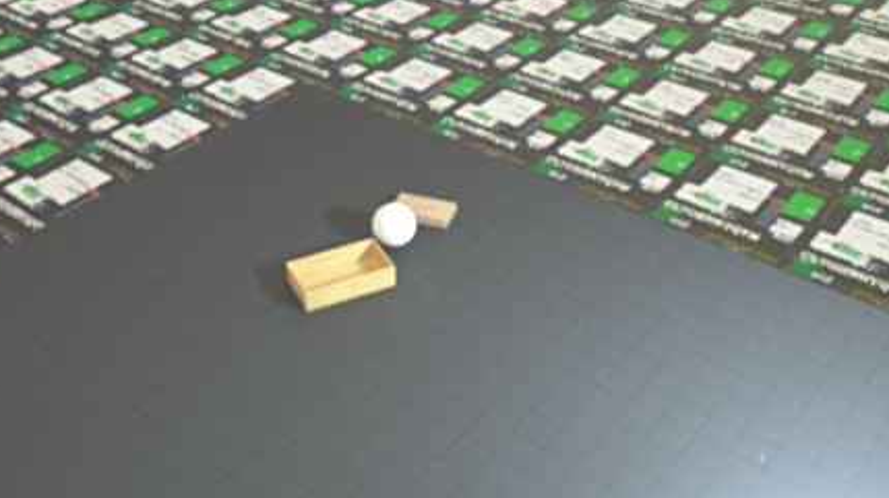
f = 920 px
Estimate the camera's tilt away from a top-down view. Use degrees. around 53°
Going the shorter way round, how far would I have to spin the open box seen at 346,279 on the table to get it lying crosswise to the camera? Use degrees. around 27°
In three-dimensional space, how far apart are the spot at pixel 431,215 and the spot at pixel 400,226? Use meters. around 0.07m
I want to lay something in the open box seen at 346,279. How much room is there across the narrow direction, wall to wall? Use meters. around 0.06m
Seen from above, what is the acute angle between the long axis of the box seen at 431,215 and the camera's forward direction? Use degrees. around 73°
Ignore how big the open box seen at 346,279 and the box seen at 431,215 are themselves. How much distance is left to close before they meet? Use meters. around 0.08m
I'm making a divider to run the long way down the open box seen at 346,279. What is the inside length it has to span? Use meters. around 0.11m
